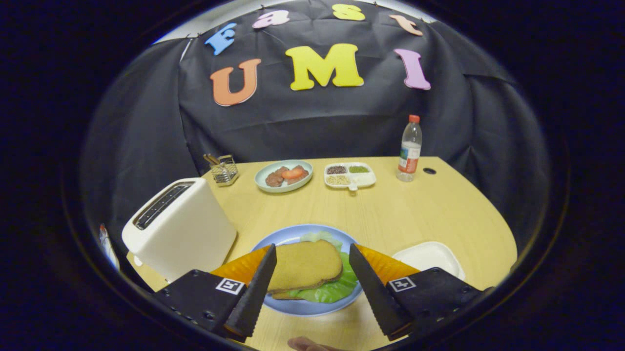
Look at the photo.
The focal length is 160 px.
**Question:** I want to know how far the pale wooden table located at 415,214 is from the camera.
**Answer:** The depth of the pale wooden table located at 415,214 is 0.311 m.

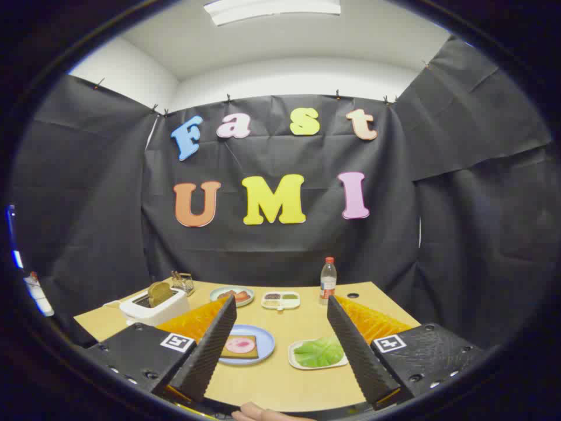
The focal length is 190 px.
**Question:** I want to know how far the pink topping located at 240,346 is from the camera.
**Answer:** The depth of the pink topping located at 240,346 is 0.352 m.

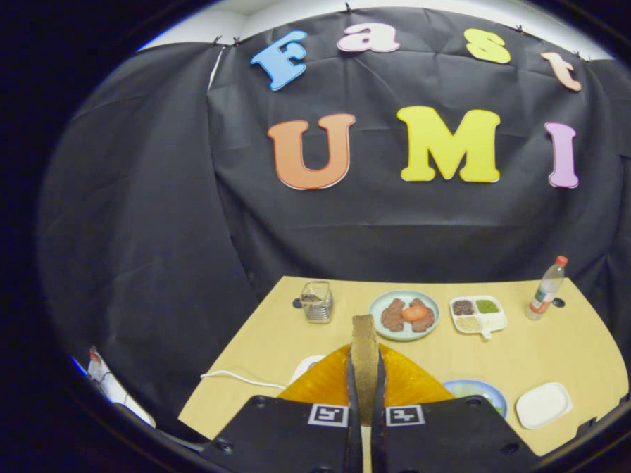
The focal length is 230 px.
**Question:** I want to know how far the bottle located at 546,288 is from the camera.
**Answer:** The depth of the bottle located at 546,288 is 0.326 m.

